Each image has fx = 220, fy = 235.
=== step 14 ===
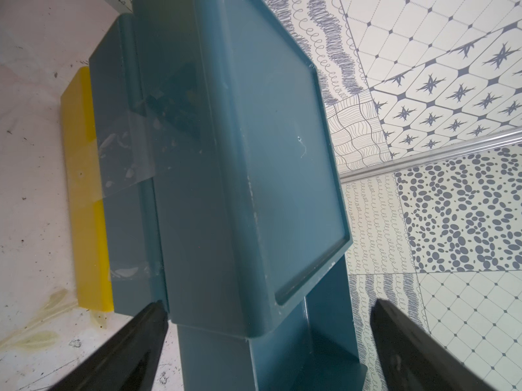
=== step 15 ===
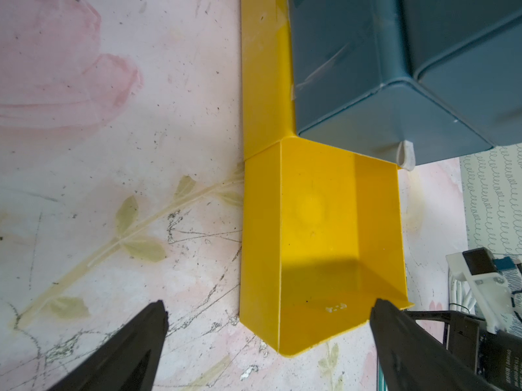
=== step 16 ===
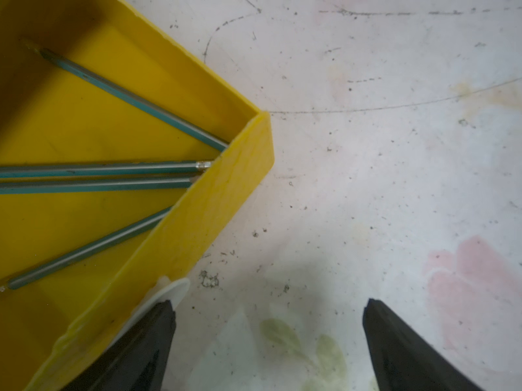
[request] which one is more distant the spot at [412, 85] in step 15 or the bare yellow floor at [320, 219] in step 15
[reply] The farther one is the bare yellow floor at [320, 219] in step 15.
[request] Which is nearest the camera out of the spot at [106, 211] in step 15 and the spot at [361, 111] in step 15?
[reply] The closer one is the spot at [361, 111] in step 15.
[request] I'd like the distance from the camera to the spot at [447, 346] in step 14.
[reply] I'd say 58.4 cm.
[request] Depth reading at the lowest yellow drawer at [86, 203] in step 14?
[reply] Its depth is about 19.9 cm.
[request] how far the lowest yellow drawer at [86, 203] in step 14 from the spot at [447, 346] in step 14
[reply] It's about 85.1 cm.
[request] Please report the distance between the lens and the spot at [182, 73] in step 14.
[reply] 12.2 cm or so.
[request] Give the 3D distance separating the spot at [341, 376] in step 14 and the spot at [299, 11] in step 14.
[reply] My estimate is 46.9 cm.
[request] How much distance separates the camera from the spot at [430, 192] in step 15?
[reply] The camera is 47.9 cm from the spot at [430, 192] in step 15.
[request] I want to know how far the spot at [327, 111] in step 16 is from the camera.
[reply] The camera is 14.2 cm from the spot at [327, 111] in step 16.
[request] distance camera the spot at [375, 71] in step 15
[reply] Around 10.3 cm.
